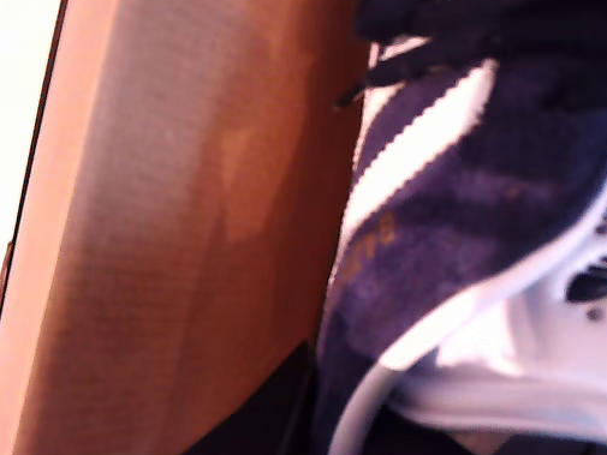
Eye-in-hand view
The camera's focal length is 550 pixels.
Does the gap between the lens and the spot at <507, 99> exceed 48 mm? yes
Give me the depth of the spot at <13, 196>. 300 mm
How far away from the viewer does the spot at <441, 1> sit? 91 mm
Work out how far the spot at <428, 137> is from the camera's viewpoint. 87 mm
Is the spot at <128, 73> farther from the camera than the spot at <285, 406>? yes
Estimate the distance from the camera to the spot at <517, 370>. 89 mm
